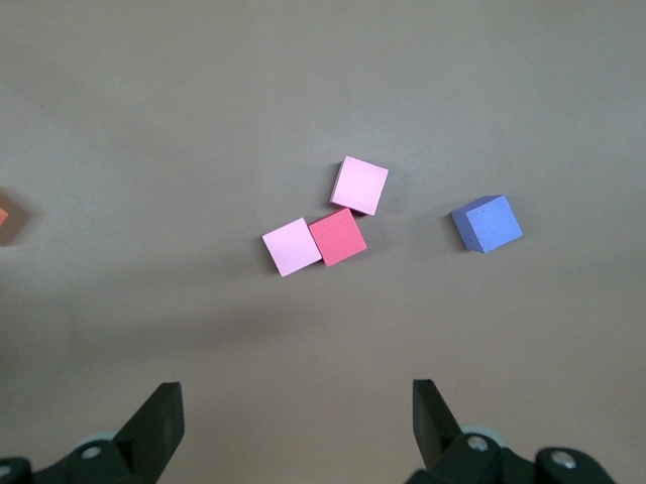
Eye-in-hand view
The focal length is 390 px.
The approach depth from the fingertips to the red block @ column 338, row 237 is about 35.5 centimeters.
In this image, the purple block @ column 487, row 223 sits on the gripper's right.
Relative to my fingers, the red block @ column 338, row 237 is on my right.
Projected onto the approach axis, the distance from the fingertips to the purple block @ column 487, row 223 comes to 36.0 centimeters.
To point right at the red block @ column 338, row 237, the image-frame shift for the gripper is up.
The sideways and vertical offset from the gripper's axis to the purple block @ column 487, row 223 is 23.0 centimeters to the right and 4.5 centimeters up.
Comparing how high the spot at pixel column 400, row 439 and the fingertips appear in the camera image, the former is lower.
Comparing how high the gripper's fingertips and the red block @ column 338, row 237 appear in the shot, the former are lower.
